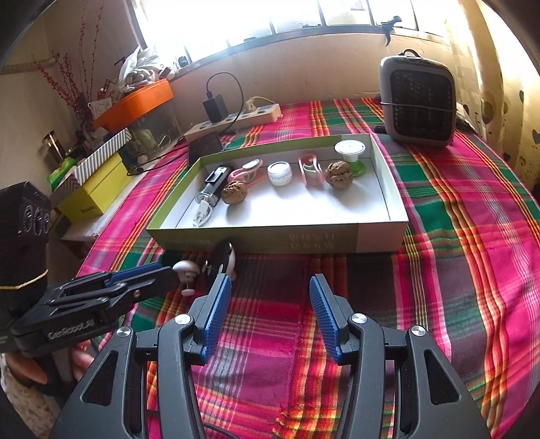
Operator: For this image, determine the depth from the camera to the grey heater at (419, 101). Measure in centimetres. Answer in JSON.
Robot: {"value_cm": 18.2}
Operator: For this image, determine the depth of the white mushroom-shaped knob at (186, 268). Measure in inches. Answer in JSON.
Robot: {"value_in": 6.5}
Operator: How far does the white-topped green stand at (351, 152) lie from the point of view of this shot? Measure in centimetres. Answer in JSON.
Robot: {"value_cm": 19.5}
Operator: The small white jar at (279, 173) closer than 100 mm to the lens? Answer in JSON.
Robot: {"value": false}
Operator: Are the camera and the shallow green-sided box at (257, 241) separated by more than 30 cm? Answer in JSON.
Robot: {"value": false}
